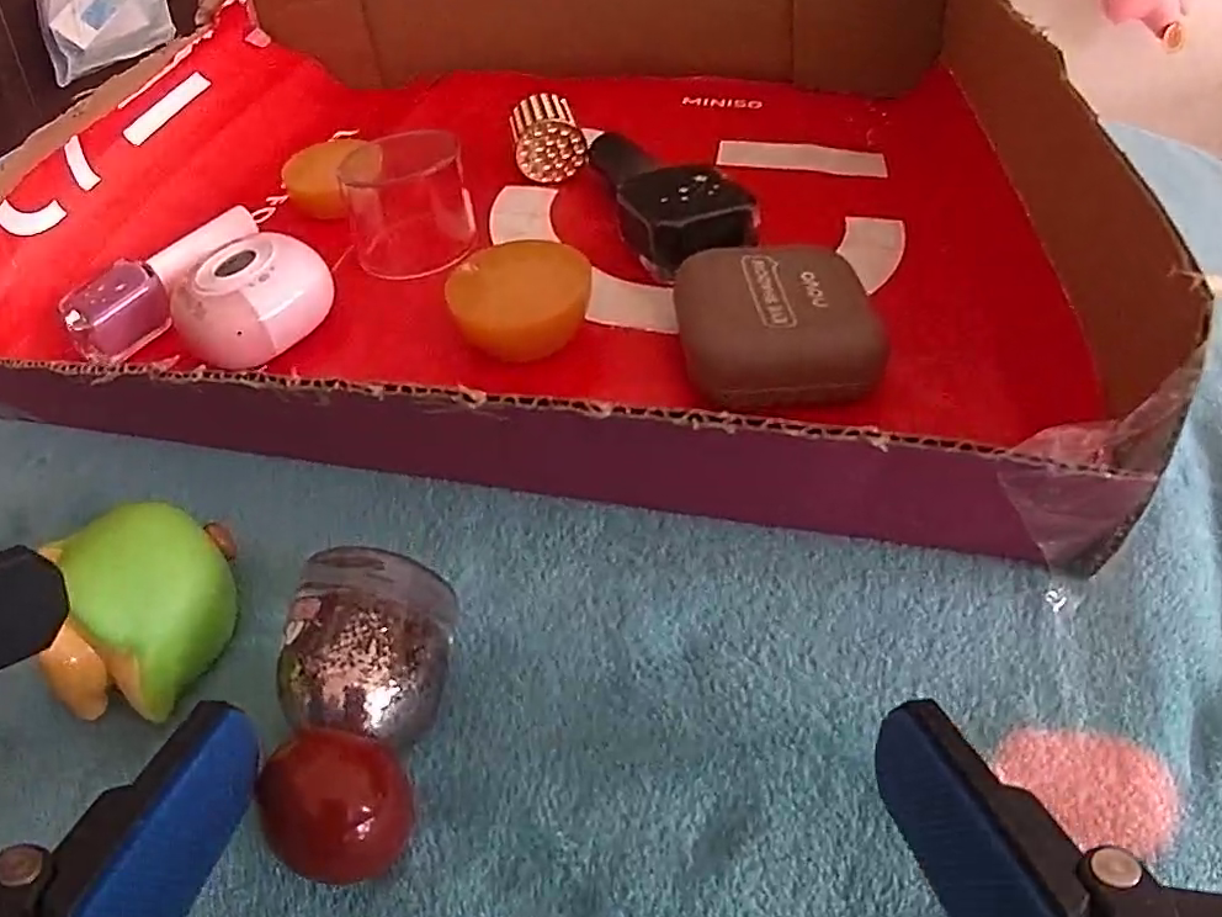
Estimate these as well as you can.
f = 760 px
To centre the studded silver cylinder located at [366, 639] in the shot, which way should the camera pan, left or right?
Left
If x increases rightward in the image, is the image x of the studded silver cylinder located at [366, 639] minus the image x of the studded gold cylinder located at [551, 149] negative or positive?
Negative
Is the sign of range_to(the studded gold cylinder located at [551, 149]) minus range_to(the studded silver cylinder located at [366, 639]) negative or positive?
Positive
